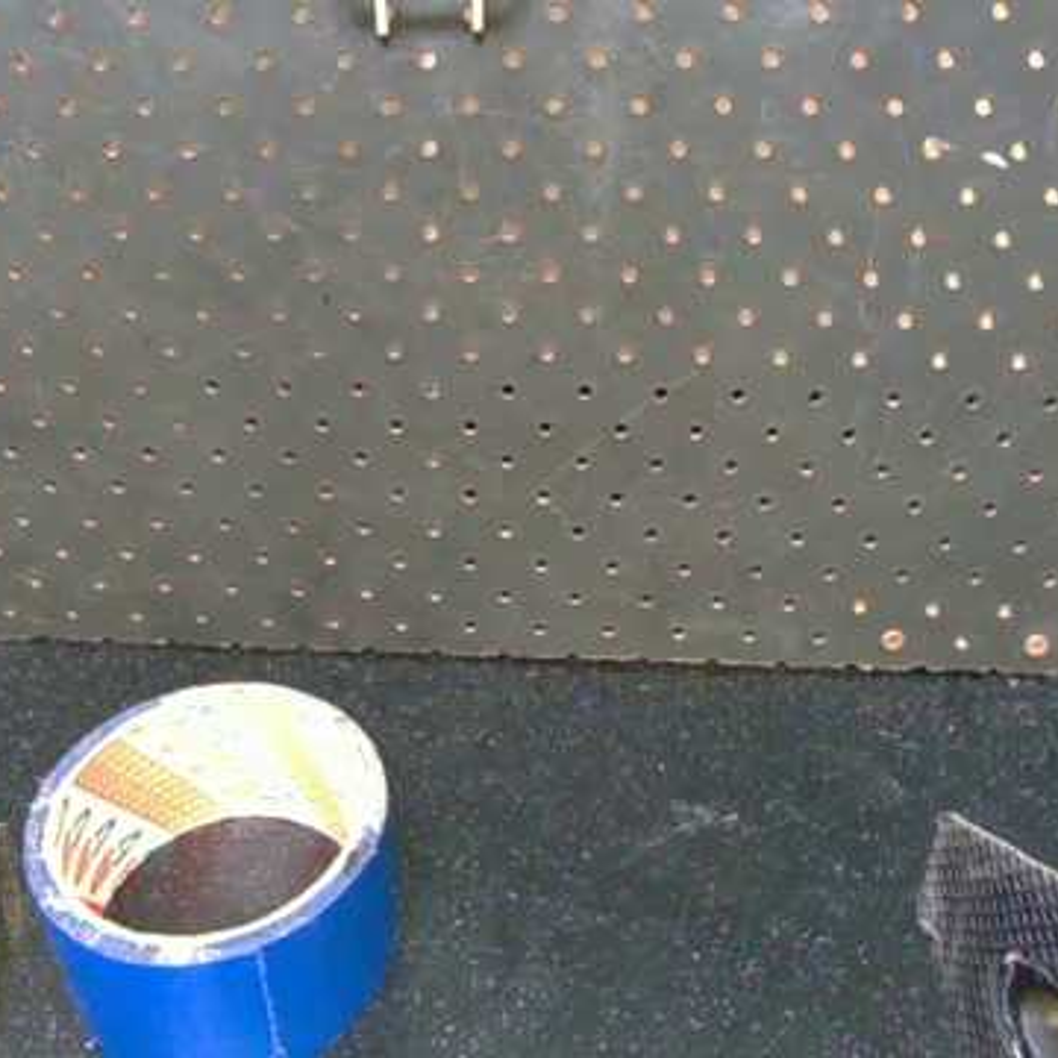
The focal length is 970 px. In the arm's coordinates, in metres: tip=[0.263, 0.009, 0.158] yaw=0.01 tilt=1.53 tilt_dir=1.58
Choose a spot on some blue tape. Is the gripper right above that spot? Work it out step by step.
Blue tape: at (216, 865)
Spot straight below the gripper: below the picture
Error right in the picture ≈ -0.080 m
Error up in the picture ≈ 0.124 m
Picture right, in the arm's axes = (cos(yaw), sin(yaw)) = (cos(0.01), sin(0.01)) = (1.000, 0.010)
Picture up, in the arm's axes = (-sin(yaw), cos(yaw)) = (-0.010, 1.000)
Move = error right · picture right + error up · picture up = -0.080 · (1.000, 0.010) + 0.124 · (-0.010, 1.000) = (-0.081, 0.123) m
Target = tip + move = (0.263, 0.009) + (-0.081, 0.123) = (0.182, 0.132) m
Length of the move = √((-0.081)² + 0.123²) = 0.147 m
Lined up (within 0.02 m)? 0.147 ≥ 0.02, so no
